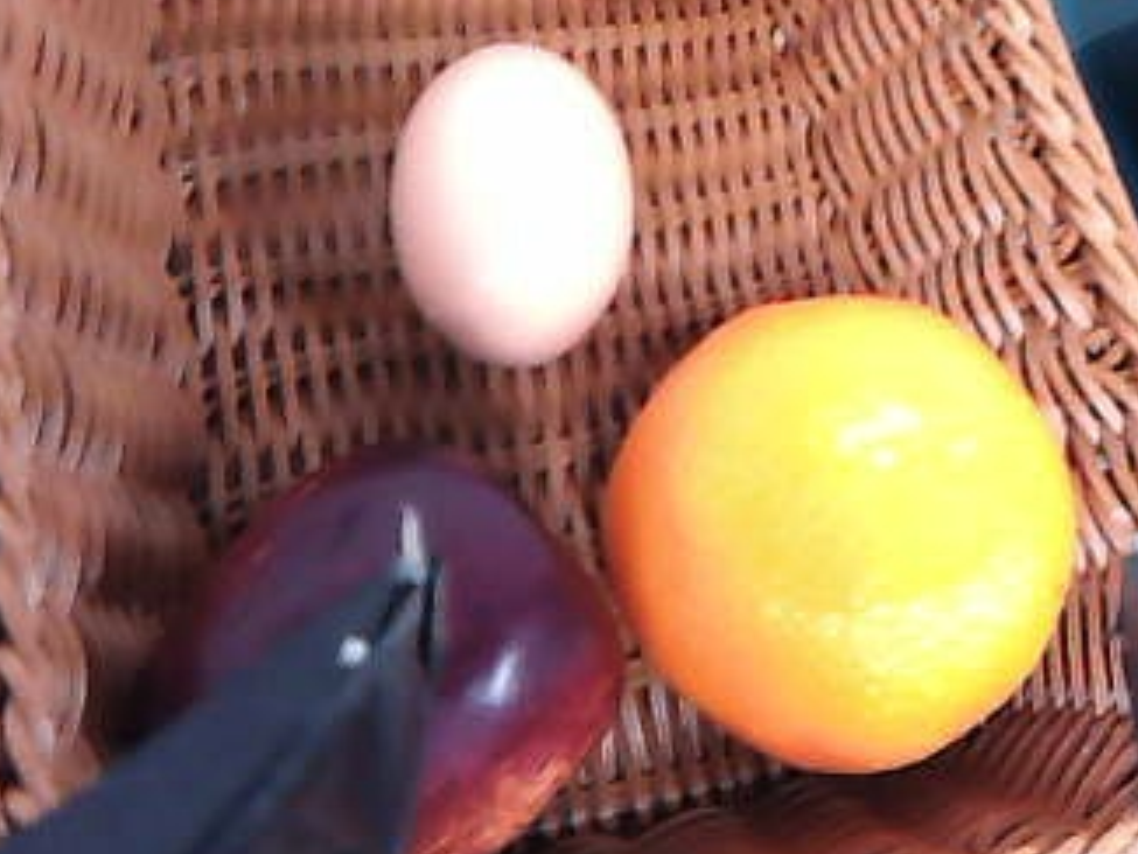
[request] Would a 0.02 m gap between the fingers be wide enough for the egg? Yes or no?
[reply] no
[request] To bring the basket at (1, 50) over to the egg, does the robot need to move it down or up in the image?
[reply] down
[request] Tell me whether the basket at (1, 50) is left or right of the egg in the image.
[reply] left
